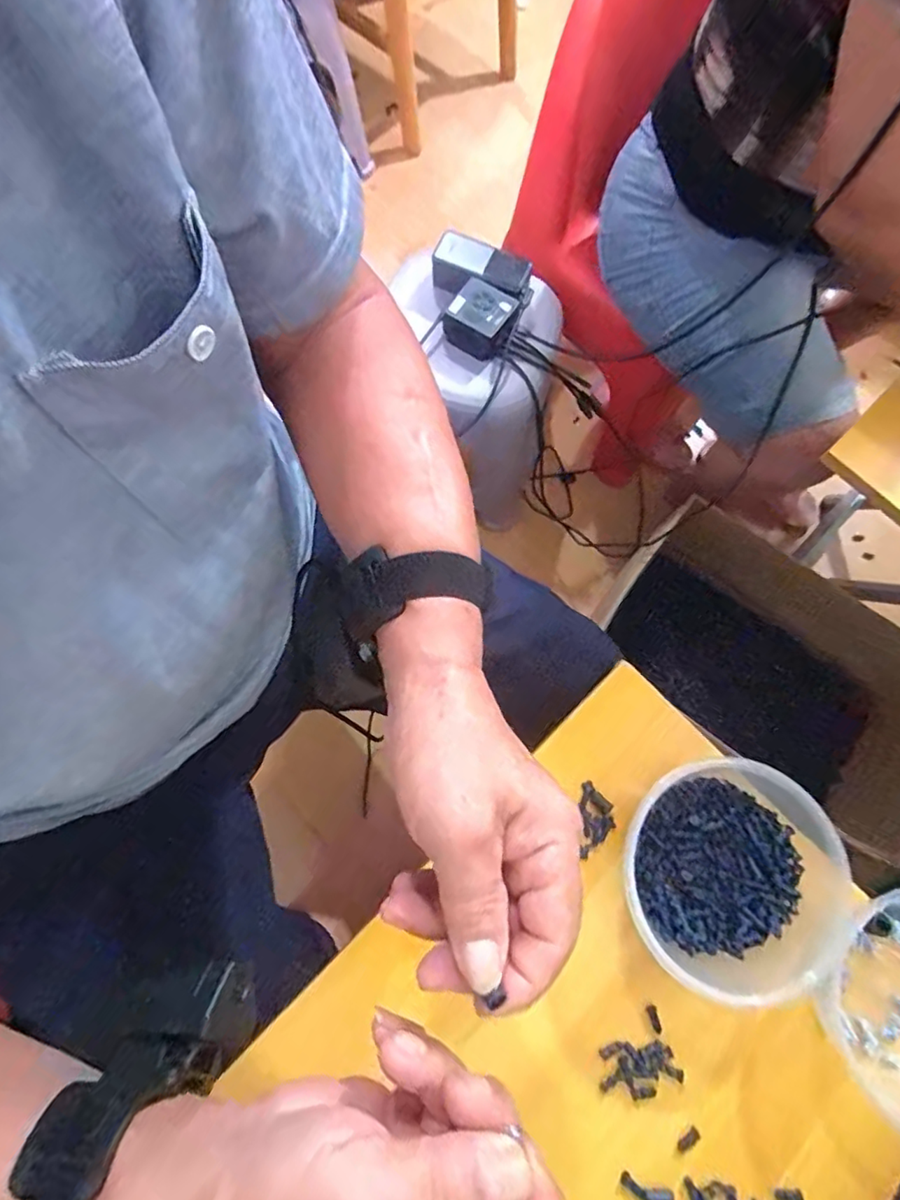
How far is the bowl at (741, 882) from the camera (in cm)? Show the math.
Opposite edges: (740, 756), (740, 1007)
True size: about 17.0 cm
Size in pixels = 1007 - 756 = 251 px
Focal length: about 560 px
Distance = focal length * true size / size in pixels = 560 * 17.0 / 251 = 37.9 cm
